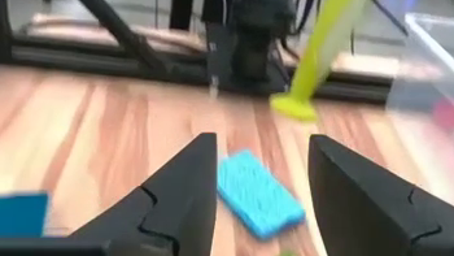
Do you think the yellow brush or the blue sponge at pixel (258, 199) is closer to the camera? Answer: That would be the yellow brush.
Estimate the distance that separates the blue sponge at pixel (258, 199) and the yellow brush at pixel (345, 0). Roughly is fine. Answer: I'd say 10 inches.
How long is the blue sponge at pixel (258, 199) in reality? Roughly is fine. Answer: Roughly 4 inches.
